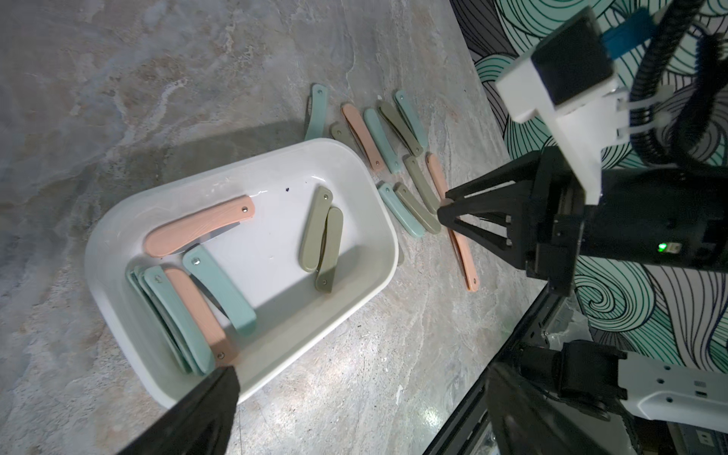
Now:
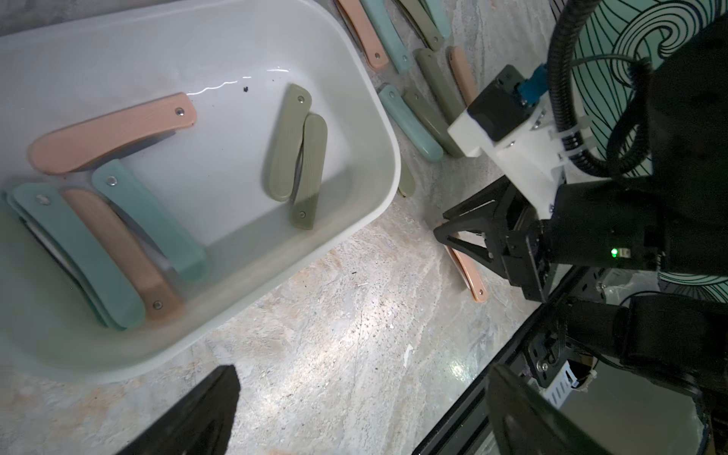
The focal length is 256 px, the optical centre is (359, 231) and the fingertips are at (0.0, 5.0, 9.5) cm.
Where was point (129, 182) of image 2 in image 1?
[207, 261]
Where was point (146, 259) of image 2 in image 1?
[214, 319]
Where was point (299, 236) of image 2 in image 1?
[321, 298]
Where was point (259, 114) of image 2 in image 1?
[296, 207]
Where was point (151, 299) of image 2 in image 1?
[217, 351]
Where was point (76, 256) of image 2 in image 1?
[176, 319]
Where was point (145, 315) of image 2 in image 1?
[214, 364]
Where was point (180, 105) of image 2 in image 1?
[245, 205]
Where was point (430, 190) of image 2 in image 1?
[414, 259]
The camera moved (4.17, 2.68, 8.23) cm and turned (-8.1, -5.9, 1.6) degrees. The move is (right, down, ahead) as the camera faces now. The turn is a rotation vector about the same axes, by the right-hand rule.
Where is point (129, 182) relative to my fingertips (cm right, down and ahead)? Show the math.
Match in image 1: (207, 261)
Lens distortion: small
Without the rotation = (207, 261) rotated by (8.1, 5.9, -1.6) degrees = (242, 228)
Disparity in x = 242 - 129 = 113 px
Pixels from centre = 242 - 359 = -117 px
Depth = (focal length * move right - pixels from centre * move ahead) / disparity = (256 * 4.17 - (-117) * 8.23) / 113 = (1067.52 - (-962.91)) / 113 = 2030.43 / 113 = 18.0 cm
Right of the camera = (x - centre x) * depth / focal length = (129 - 359) * 18.0 / 256 = -16.2 cm
Down from the camera = (y - centre y) * depth / focal length = (182 - 231) * 18.0 / 256 = -3.4 cm
From the fingertips = (right, down, depth) - fingertips = (-16.2, -3.4, 18.0) - (0.0, 5.0, 9.5) = (-16.2, -8.4, 8.5) cm
Would the fingertips close on that exact spot? no
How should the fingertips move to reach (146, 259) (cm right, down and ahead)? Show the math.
Match in image 1: (214, 319)
Lens distortion: small
Without the rotation = (214, 319) rotated by (8.1, 5.9, -1.6) degrees = (253, 280)
Disparity in x = 253 - 146 = 107 px
Pixels from centre = 253 - 359 = -106 px
Depth = (focal length * move right - pixels from centre * move ahead) / disparity = (256 * 4.17 - (-106) * 8.23) / 107 = (1067.52 - (-872.38)) / 107 = 1939.9 / 107 = 18.1 cm
Right of the camera ≈ -15.1 cm
Down from the camera ≈ 1.8 cm
From the fingertips = (right, down, depth) - fingertips = (-15.1, 1.8, 18.1) - (0.0, 5.0, 9.5) = (-15.1, -3.2, 8.6) cm
Would the fingertips close on that exact spot? no
